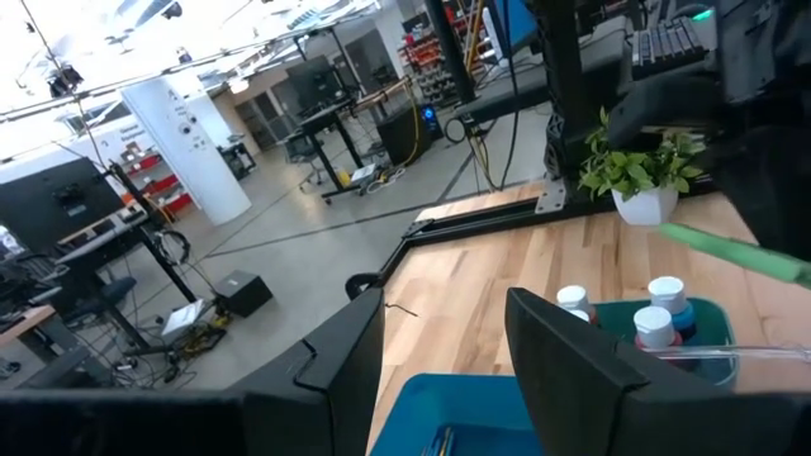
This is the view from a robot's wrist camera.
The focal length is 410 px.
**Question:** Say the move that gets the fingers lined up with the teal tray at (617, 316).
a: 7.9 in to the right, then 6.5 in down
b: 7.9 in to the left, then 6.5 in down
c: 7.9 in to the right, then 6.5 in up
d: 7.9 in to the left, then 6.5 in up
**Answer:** a

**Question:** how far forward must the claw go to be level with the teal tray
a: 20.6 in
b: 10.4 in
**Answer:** b

